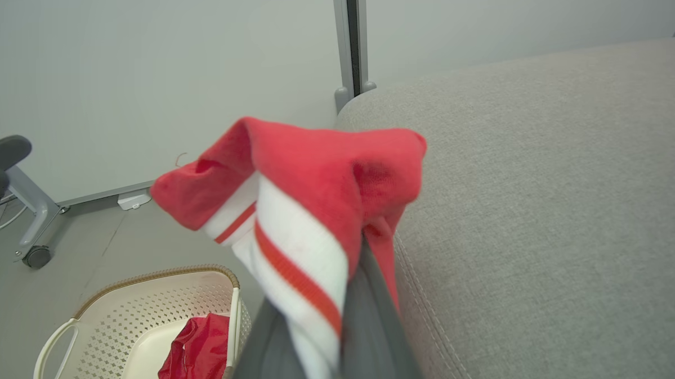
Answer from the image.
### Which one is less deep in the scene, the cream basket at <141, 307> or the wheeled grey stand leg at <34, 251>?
Looks like the cream basket.

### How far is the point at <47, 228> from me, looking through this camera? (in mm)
826 millimeters from the camera.

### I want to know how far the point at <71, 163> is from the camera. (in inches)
I'd say 28.6 inches.

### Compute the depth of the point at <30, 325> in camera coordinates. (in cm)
I'd say 58.4 centimeters.

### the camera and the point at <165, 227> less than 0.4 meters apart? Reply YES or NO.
NO

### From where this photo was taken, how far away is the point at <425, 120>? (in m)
Approximately 0.354 meters.

